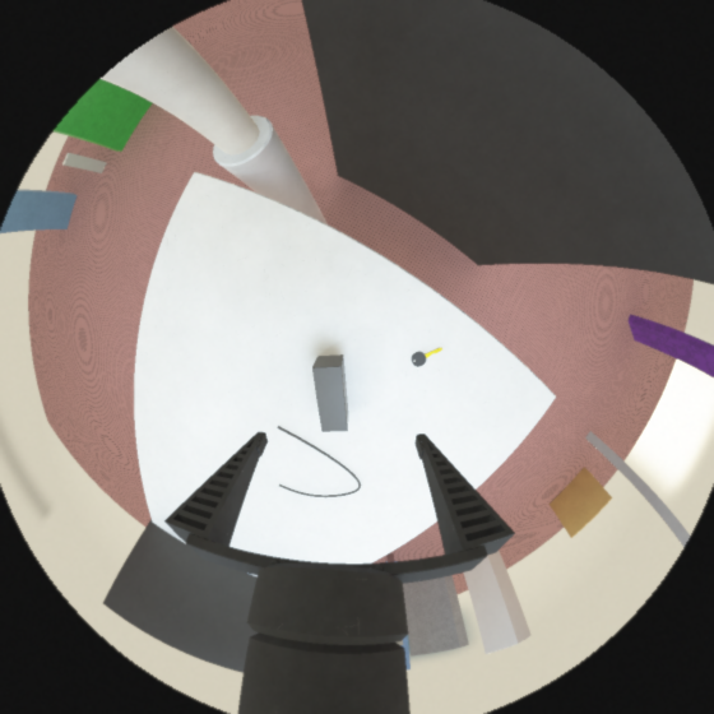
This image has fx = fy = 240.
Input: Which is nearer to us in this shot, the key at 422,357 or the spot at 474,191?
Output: the key at 422,357
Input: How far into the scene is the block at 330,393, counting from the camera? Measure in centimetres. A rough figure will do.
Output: approximately 27 centimeters
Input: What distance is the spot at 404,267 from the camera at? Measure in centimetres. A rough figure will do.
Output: approximately 94 centimeters
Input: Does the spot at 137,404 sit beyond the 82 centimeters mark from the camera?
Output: no
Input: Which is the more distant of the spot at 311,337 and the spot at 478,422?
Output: the spot at 478,422
